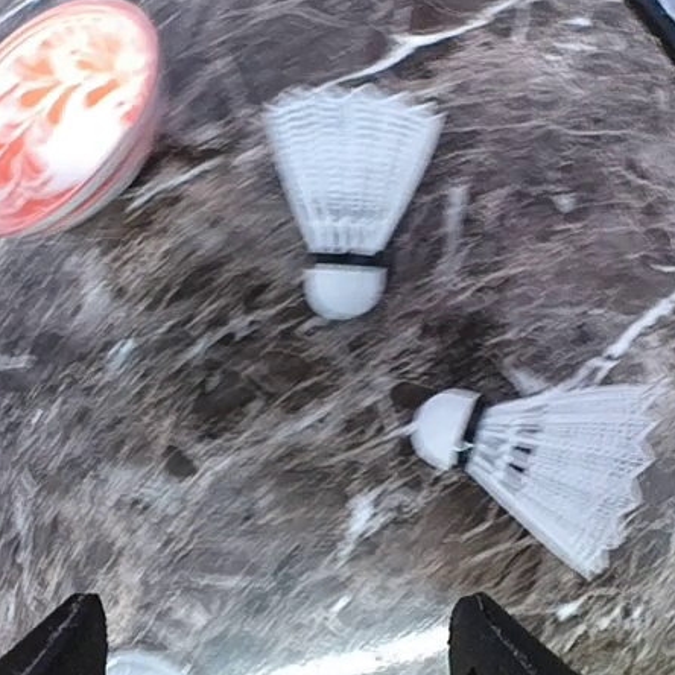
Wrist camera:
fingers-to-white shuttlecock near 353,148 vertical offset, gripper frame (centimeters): up: 8
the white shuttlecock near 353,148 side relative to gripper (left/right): right
